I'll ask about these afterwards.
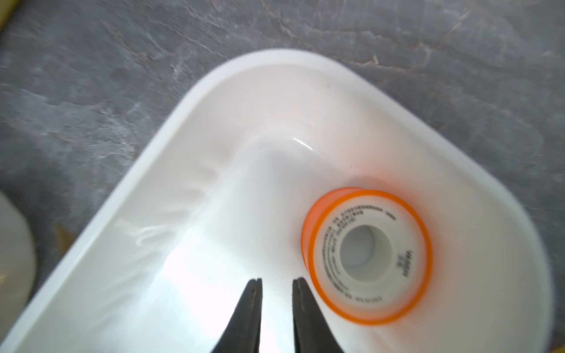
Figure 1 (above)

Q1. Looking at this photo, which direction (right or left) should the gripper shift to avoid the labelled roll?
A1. left

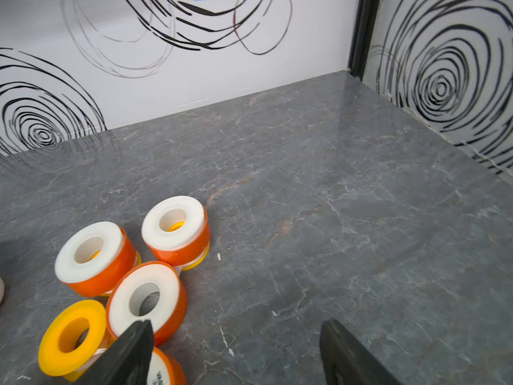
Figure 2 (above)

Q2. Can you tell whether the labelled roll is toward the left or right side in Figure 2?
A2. left

